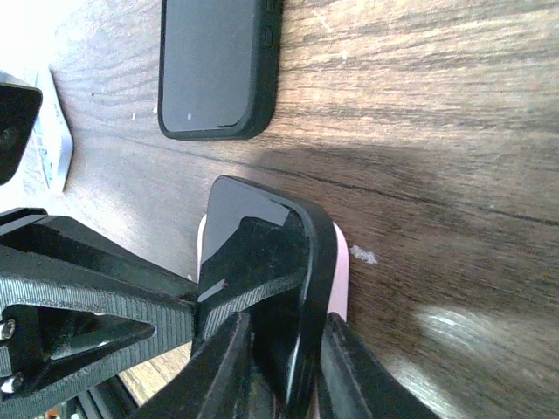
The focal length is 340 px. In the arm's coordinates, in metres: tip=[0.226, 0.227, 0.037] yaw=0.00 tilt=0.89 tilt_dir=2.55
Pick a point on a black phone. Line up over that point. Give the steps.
Black phone: at (220, 44)
Where the gripper would land: (283, 332)
Offset right in the picture ≈ -0.044 m
Offset up in the picture ≈ 0.101 m
Picture right, in the arm's axes = (cos(yaw), sin(yaw)) = (cos(0.00), sin(0.00)) = (1.000, 0.000)
Picture up, in the arm's axes = (-sin(yaw), cos(yaw)) = (0.000, 1.000)
Move = offset right · picture right + offset up · picture up = -0.044 · (1.000, 0.000) + 0.101 · (0.000, 1.000) = (-0.044, 0.101) m
Target = tip + move = (0.226, 0.227) + (-0.044, 0.101) = (0.182, 0.328) m
Length of the move = √((-0.044)² + 0.101²) = 0.110 m
Already lined up (within 0.02 m)? 0.110 ≥ 0.02, so no
